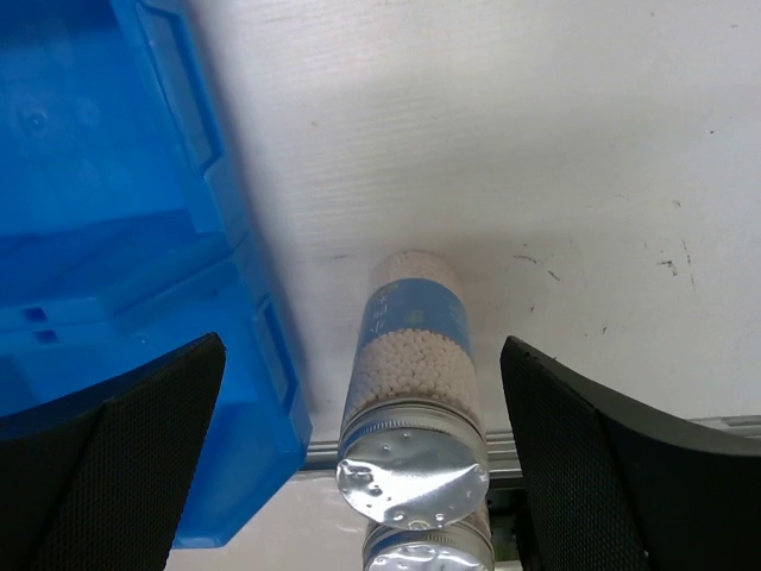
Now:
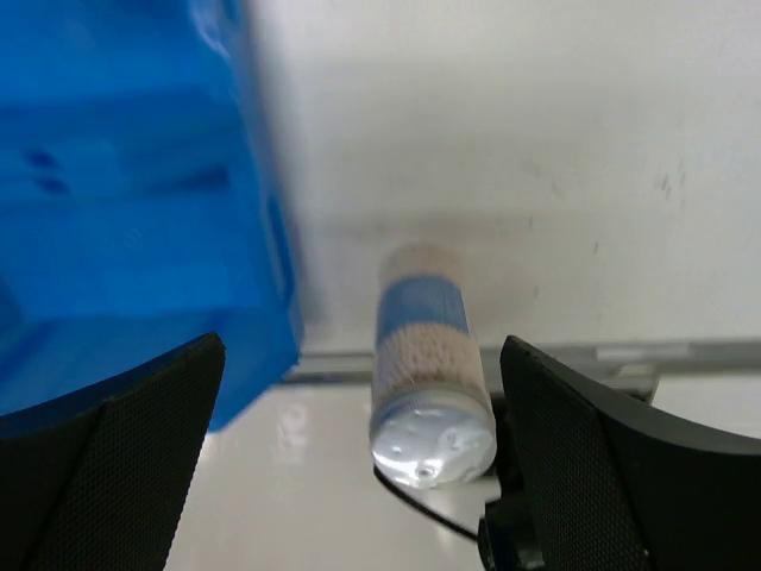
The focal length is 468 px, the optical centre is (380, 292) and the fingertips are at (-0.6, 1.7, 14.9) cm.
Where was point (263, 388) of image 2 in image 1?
[271, 492]
